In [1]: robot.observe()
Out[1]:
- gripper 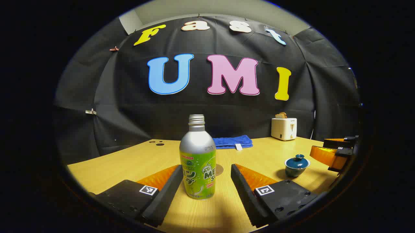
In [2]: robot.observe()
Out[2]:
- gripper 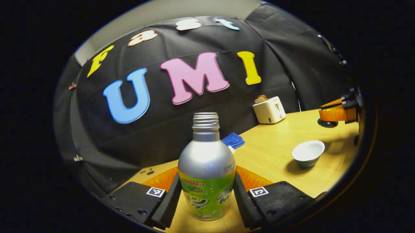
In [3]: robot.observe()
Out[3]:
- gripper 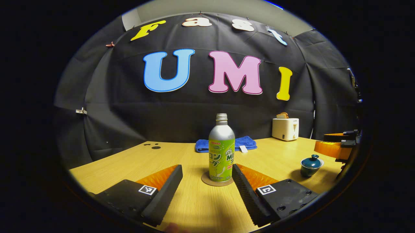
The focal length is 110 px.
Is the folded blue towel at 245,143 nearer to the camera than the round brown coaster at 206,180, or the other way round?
the round brown coaster
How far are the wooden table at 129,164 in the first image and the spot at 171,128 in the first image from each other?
38.7 cm
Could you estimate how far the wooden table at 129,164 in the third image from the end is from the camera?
25.4 cm
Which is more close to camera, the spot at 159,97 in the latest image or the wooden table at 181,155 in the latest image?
the wooden table at 181,155 in the latest image
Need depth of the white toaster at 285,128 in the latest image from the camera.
53.5 cm
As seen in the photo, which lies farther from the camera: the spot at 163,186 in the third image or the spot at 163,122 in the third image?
the spot at 163,122 in the third image
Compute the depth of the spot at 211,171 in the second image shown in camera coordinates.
7.8 cm
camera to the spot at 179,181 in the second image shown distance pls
9.6 cm
